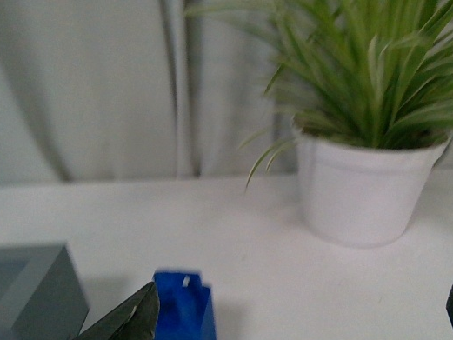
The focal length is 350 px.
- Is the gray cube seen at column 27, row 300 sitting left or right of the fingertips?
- Left
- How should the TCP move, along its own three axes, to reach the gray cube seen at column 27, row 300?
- Left: 17.3 centimetres, down: 10.0 centimetres and forward: 9.7 centimetres
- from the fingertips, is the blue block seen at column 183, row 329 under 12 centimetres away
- No
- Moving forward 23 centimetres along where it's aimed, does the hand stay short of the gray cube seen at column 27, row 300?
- No
